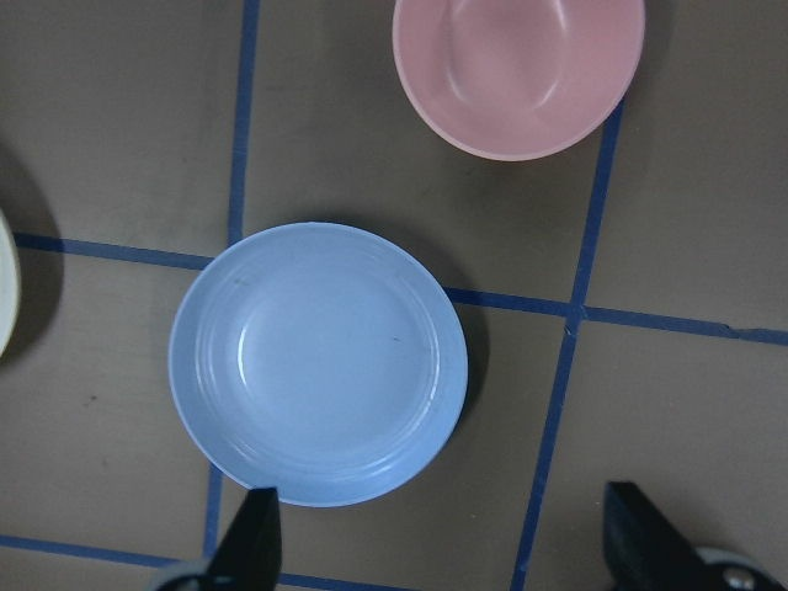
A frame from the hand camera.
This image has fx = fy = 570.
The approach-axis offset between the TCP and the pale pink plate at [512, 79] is 21.4 cm.
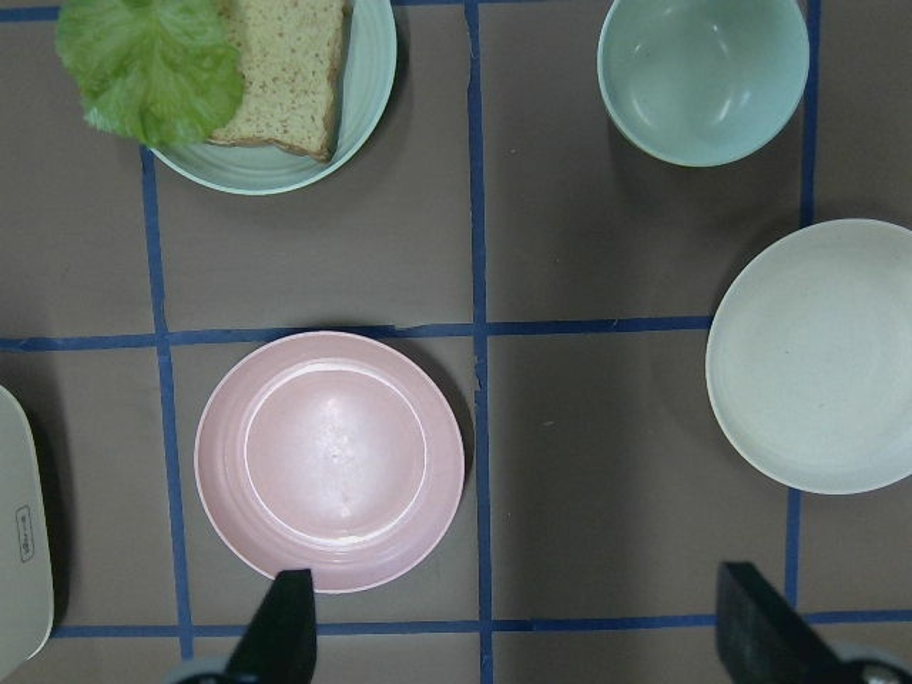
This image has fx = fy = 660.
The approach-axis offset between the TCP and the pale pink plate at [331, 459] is 35.1 cm.
